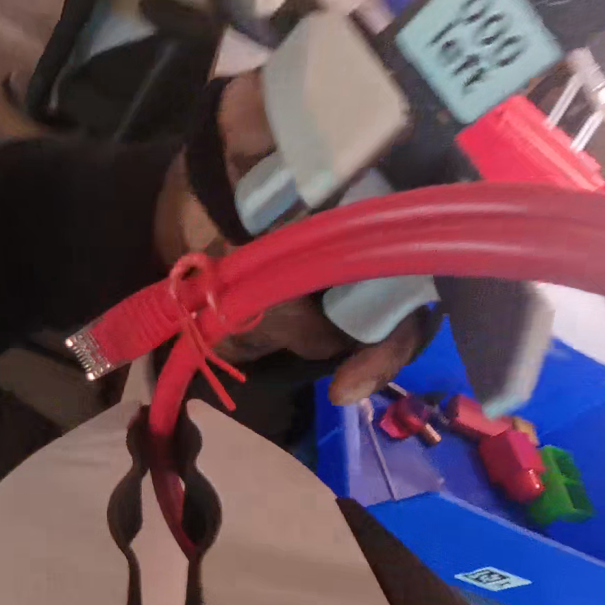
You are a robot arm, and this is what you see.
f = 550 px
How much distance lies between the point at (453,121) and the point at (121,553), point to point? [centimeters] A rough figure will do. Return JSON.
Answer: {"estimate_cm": 20}
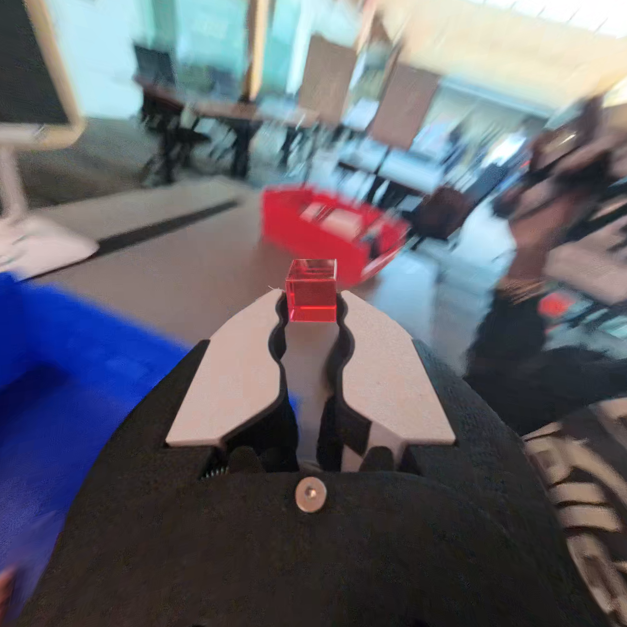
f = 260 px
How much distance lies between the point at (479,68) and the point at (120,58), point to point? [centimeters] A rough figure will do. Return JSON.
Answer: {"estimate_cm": 558}
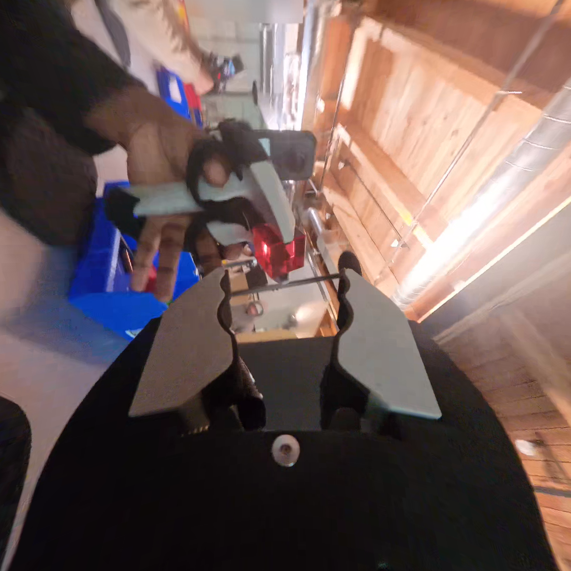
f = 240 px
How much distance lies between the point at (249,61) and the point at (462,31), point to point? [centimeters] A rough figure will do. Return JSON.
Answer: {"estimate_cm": 416}
